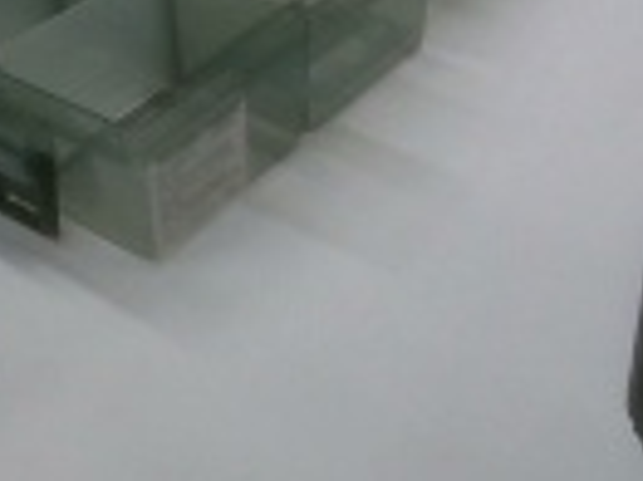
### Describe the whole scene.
Greenish, see-through boxy containers sit at the upper left on a pale grey-white surface, with a light label-like patch on one side and a small black item at the left edge. Most of the surface is empty apart from soft shadows, and part of a dark object shows at the right edge. The image is quite blurry.

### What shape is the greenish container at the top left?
It is boxy, with straight edges and a squared corner.

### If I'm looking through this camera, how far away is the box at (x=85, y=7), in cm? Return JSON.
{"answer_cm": 26.6}

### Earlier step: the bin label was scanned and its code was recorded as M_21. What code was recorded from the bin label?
M_21

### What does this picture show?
It is a blurry view of greenish see-through plastic containers on a plain, pale surface.

